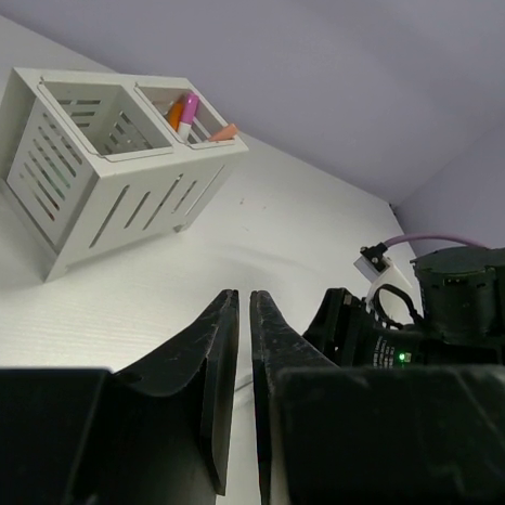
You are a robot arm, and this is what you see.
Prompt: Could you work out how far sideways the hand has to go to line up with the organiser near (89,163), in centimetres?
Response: 10.8 centimetres to the left

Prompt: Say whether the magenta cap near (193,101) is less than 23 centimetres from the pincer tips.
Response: no

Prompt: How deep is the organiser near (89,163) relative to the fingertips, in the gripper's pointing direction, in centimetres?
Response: approximately 14.3 centimetres

